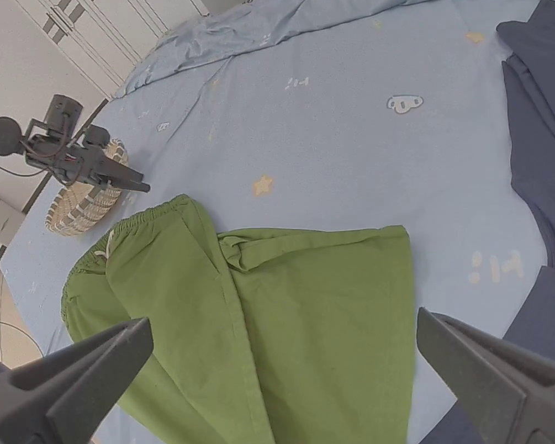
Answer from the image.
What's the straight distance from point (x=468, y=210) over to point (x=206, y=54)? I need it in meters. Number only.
0.887
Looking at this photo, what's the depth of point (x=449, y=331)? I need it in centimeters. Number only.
7.5
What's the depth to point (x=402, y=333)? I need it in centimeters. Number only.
23.0
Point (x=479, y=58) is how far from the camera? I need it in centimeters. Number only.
32.6
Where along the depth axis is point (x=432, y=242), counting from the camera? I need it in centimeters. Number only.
26.1
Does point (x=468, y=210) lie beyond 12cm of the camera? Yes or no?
Yes
